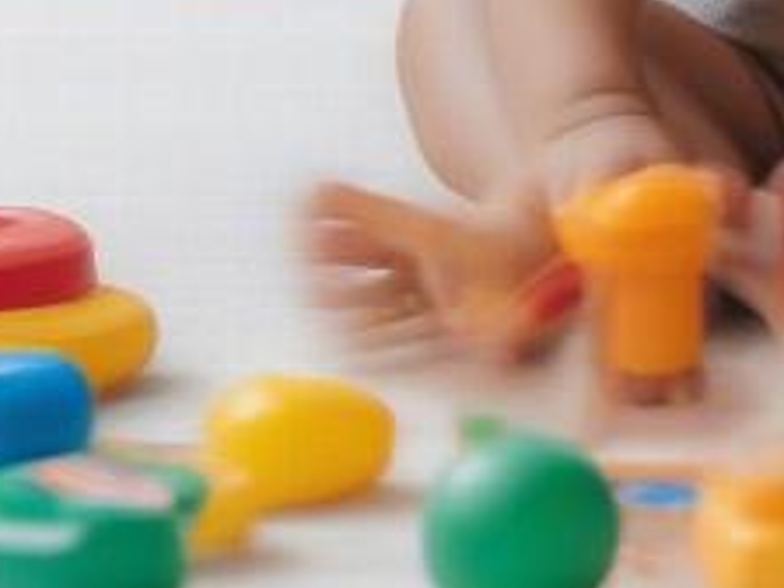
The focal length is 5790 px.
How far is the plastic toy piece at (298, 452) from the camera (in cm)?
146.3
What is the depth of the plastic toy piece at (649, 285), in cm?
149.6
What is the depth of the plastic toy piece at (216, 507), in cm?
142.7
